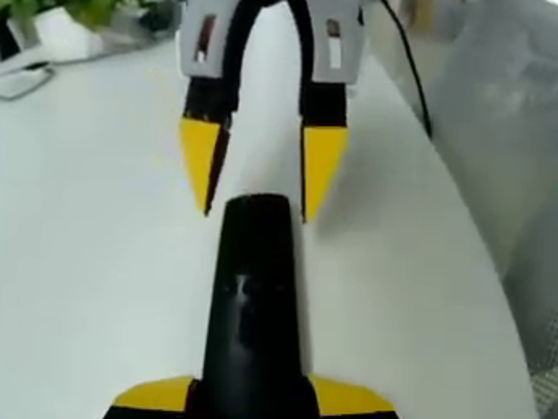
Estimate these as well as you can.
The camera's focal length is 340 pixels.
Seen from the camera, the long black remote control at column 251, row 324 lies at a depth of 5.0 inches.
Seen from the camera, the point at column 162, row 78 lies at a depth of 16.2 inches.
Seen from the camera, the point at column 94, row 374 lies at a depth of 4.8 inches.
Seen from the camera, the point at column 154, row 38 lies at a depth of 22.7 inches.
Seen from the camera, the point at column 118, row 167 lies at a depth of 9.6 inches.
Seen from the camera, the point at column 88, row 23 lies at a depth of 20.0 inches.
